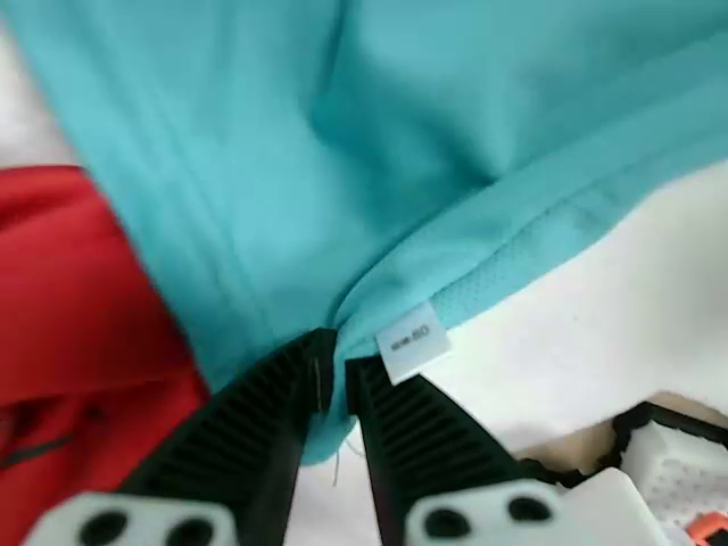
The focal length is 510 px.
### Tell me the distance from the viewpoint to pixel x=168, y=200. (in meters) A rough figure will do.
Approximately 0.13 m

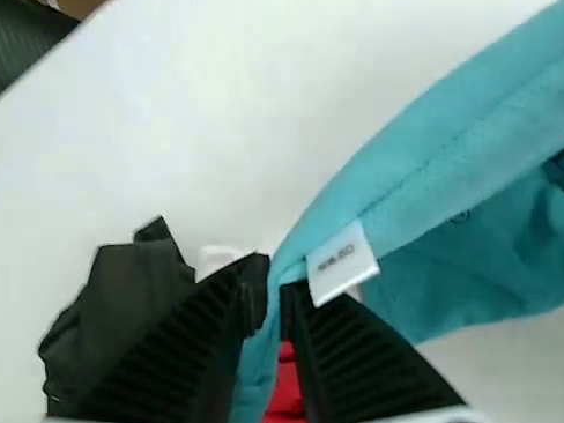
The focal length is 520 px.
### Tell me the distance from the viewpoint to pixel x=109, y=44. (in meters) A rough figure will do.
Approximately 0.43 m

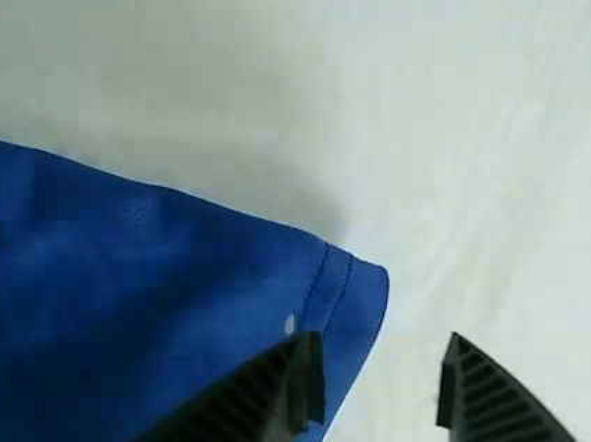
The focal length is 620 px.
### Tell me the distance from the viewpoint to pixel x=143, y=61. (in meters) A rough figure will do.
Approximately 0.18 m

